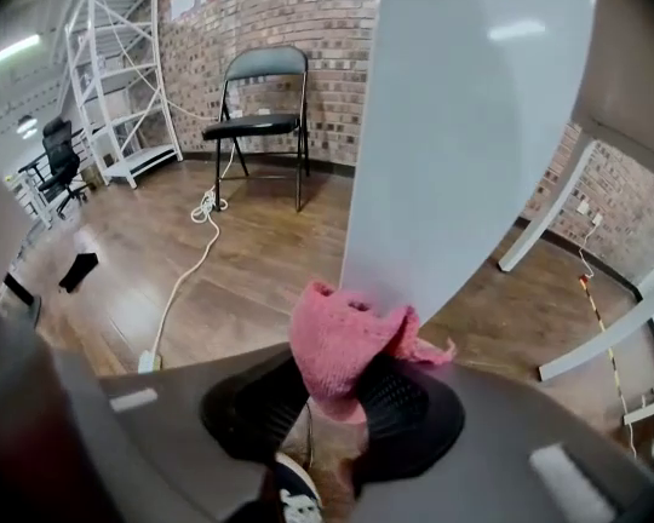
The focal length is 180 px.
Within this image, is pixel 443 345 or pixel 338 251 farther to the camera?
pixel 338 251

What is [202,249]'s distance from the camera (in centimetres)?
69.3

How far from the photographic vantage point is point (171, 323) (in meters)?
0.476

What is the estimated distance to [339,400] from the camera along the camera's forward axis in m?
0.090

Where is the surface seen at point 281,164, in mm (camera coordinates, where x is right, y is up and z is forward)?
(-352, 741, 1273)

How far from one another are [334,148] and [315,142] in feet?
0.460

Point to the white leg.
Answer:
(550, 205)

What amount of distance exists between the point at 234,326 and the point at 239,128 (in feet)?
2.318

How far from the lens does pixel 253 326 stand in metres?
0.501

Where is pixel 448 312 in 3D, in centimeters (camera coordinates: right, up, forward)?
(41.5, -18.0, 54.2)

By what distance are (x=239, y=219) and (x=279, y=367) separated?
0.895 metres

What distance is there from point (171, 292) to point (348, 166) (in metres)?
1.190

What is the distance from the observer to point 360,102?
82.4 cm

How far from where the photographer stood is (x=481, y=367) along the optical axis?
1.353ft

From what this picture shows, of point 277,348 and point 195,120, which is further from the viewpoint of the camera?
point 195,120

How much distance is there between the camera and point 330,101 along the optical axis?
865 millimetres

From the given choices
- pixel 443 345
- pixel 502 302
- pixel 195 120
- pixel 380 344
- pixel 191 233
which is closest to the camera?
pixel 380 344

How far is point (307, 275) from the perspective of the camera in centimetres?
62.9

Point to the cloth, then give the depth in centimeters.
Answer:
(344,343), 8.1 centimeters
